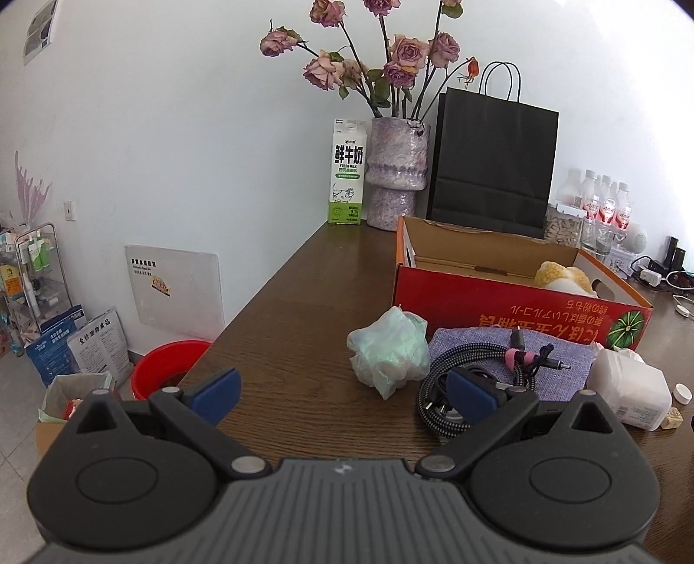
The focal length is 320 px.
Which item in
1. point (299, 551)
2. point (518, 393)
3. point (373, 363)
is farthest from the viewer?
point (373, 363)

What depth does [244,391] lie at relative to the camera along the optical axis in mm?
235

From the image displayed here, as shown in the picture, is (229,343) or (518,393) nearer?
(518,393)

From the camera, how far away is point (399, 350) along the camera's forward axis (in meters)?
0.22

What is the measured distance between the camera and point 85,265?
1070mm

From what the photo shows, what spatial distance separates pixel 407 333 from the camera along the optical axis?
22.5cm

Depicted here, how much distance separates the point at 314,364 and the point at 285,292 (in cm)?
14.3

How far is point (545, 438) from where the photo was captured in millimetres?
61

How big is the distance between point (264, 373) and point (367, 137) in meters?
0.57

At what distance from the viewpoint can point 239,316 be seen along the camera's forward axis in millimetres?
332

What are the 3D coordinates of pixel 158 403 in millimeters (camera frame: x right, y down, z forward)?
(-56, 34, 81)

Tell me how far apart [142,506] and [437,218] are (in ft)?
2.22

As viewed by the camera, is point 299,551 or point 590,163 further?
point 590,163

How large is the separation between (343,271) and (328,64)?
1.190 ft

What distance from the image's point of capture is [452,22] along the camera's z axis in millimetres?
541

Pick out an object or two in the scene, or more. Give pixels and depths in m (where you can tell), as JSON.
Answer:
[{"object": "coiled cable", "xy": [424, 394]}, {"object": "purple cloth", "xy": [562, 381], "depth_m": 0.195}]

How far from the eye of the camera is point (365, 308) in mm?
368

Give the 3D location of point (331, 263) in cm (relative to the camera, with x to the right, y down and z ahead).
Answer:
(-2.0, -4.1, 49.1)
